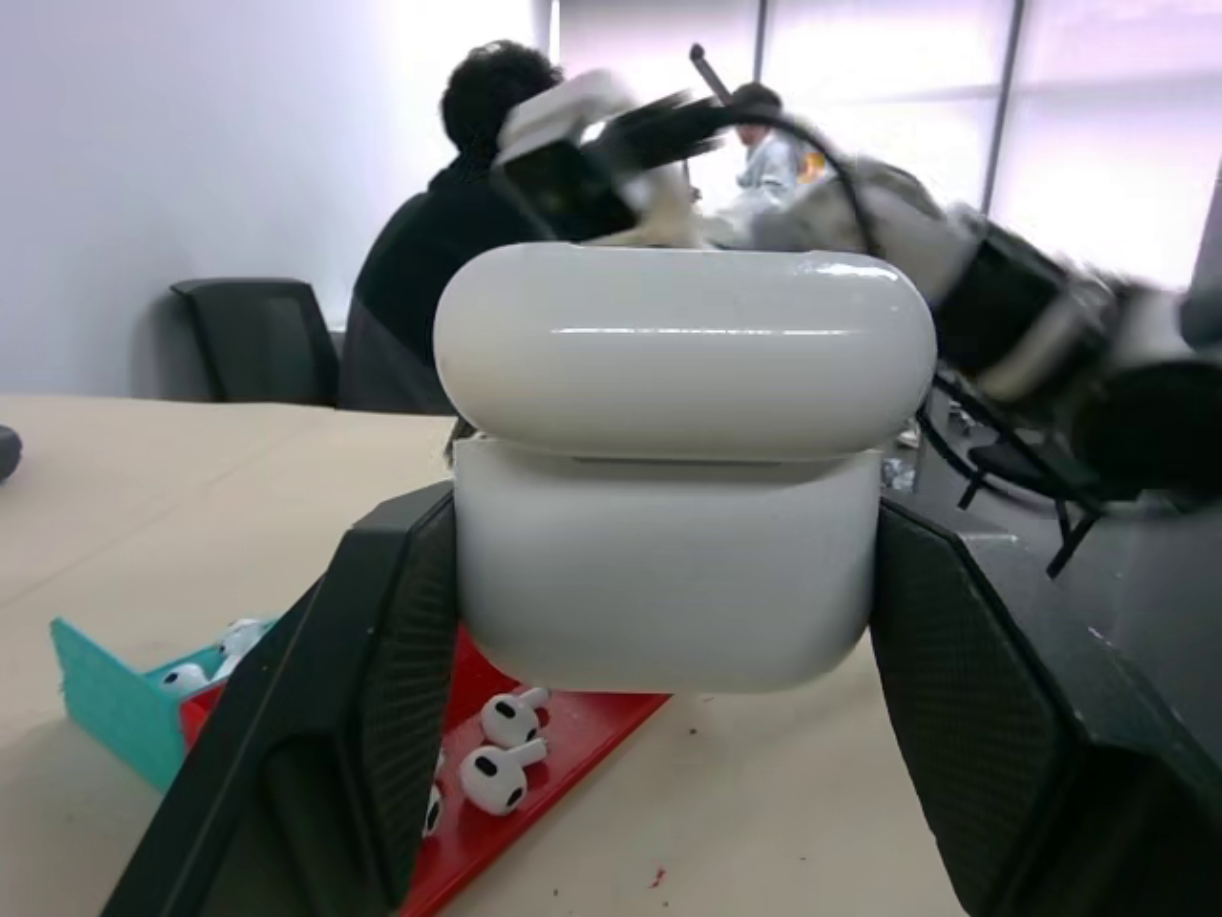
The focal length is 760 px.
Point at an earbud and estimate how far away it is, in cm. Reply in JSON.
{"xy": [489, 772], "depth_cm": 21.1}
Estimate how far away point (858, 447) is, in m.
0.082
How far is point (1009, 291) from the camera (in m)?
0.296
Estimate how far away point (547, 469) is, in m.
0.085
